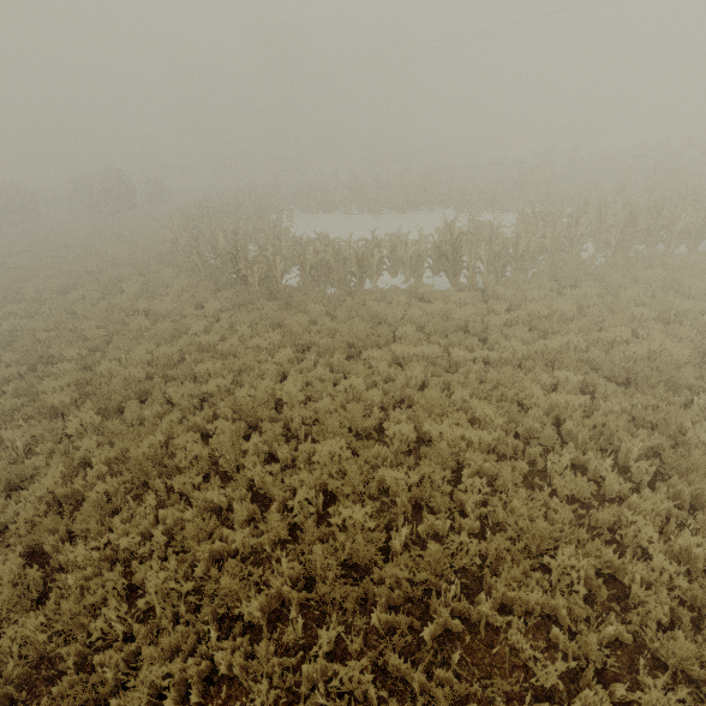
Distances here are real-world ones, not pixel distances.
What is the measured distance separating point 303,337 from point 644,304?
900cm

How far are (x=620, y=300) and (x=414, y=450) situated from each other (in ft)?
23.1

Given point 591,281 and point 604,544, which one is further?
point 591,281

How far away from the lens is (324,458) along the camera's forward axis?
6230 millimetres

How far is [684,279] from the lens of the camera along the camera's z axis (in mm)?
10563

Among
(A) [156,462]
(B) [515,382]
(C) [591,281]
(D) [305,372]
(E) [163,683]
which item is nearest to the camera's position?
(E) [163,683]

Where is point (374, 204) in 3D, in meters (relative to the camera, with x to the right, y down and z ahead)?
(1.34, -9.31, 24.41)

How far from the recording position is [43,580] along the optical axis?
536 centimetres

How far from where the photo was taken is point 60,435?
785cm

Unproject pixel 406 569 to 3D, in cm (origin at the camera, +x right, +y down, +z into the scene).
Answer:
(67, 272, 474)

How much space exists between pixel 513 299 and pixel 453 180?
57.2ft

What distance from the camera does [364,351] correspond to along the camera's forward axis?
984 centimetres

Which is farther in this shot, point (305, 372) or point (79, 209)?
point (79, 209)

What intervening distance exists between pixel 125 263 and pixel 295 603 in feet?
60.0

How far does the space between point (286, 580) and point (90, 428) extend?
5.47 meters

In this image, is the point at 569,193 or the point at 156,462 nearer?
the point at 156,462

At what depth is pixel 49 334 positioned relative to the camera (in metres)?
11.7

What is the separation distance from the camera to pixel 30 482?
6672mm

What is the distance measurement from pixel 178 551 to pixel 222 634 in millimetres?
1484

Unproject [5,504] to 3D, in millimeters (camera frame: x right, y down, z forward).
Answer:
(-5661, 2483, 6281)

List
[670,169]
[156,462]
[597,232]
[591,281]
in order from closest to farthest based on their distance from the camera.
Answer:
[156,462] → [591,281] → [597,232] → [670,169]

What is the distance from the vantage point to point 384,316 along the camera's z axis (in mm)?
11031

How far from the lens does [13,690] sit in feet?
13.3
